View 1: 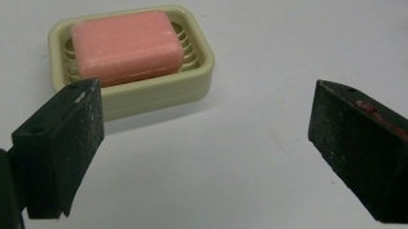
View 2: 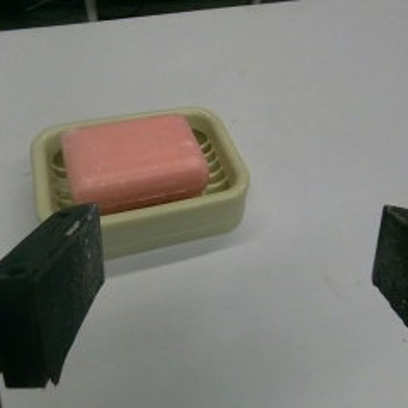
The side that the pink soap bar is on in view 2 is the left.
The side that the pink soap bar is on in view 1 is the left.
